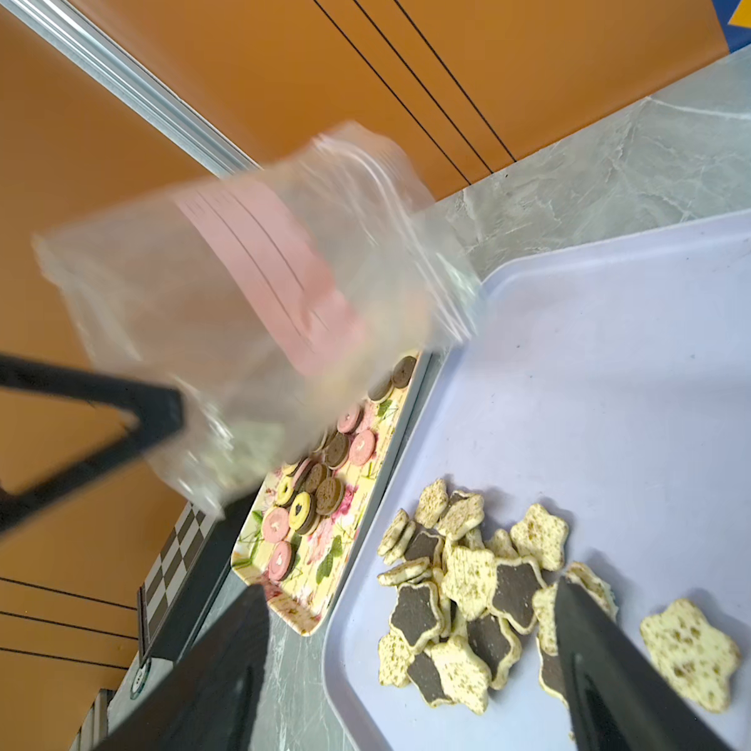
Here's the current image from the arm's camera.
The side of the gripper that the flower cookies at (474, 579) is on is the right.
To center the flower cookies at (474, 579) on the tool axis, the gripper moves 0.030 m to the right and 0.094 m down.
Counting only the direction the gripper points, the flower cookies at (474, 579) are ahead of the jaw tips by 0.081 m.
